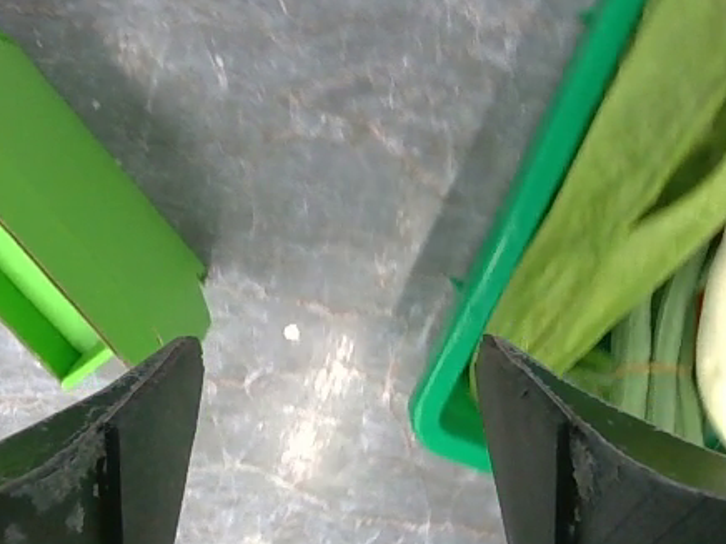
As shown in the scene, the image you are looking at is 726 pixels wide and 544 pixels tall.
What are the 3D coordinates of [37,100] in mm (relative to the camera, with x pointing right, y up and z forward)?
(-128, 67, 251)

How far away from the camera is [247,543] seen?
0.342 metres

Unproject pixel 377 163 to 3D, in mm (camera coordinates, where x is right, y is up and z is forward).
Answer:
(6, 49, 298)

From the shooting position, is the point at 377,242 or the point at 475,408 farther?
the point at 377,242

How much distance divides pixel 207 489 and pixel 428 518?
11.7cm

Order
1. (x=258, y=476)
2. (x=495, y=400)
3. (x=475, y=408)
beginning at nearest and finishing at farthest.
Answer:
(x=495, y=400) < (x=475, y=408) < (x=258, y=476)

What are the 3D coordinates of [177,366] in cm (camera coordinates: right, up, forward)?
(-3.7, -1.9, 12.7)

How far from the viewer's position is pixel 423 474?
1.109ft

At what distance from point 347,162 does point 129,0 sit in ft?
0.381

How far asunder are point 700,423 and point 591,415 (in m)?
0.198

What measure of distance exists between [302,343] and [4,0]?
200mm

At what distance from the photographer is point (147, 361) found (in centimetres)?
12.9

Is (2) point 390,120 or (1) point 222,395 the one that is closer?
(2) point 390,120

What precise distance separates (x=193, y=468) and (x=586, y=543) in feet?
0.914

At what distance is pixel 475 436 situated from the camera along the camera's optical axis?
0.890ft

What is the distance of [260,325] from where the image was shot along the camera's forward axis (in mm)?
313

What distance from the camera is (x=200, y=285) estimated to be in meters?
0.293

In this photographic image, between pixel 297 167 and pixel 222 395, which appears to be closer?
pixel 297 167

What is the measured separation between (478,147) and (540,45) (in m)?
0.051

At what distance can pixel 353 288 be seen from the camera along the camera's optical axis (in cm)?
31.1

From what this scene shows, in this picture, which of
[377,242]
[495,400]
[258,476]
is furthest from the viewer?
[258,476]

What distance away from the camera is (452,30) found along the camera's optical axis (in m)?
0.285

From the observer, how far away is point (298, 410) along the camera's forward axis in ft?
1.067
